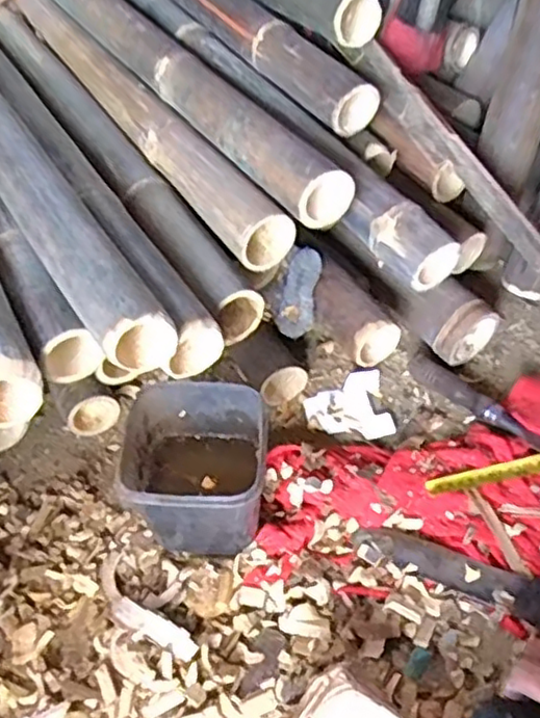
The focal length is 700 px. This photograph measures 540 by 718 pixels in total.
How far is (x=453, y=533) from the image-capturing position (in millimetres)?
601

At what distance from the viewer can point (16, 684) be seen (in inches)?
21.99

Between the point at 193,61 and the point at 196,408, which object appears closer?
the point at 196,408

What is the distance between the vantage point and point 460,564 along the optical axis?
580 millimetres

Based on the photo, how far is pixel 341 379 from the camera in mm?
734

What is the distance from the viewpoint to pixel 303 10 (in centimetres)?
74.0

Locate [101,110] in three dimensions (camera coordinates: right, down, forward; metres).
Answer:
(-0.188, -0.277, 0.802)

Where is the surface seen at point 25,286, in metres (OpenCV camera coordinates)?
(-0.206, -0.061, 0.602)

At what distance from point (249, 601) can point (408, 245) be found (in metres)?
0.336

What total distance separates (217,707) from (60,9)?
0.856m

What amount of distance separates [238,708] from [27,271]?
15.69 inches

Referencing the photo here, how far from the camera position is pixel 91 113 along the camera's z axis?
801 millimetres

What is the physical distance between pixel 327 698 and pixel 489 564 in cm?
18.8

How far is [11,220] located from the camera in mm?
648

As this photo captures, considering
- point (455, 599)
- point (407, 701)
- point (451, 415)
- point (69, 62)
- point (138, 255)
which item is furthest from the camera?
point (69, 62)

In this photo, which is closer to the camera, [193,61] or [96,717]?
[96,717]

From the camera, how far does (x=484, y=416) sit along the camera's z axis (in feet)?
2.195

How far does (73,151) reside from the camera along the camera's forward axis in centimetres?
74.2

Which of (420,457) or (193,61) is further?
(193,61)

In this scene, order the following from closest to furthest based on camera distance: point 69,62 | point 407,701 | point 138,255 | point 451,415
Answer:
point 407,701 < point 138,255 < point 451,415 < point 69,62

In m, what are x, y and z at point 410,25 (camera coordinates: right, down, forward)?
(0.156, -0.368, 0.786)

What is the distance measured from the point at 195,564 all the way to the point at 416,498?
205 mm

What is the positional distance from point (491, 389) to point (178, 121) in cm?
42.7
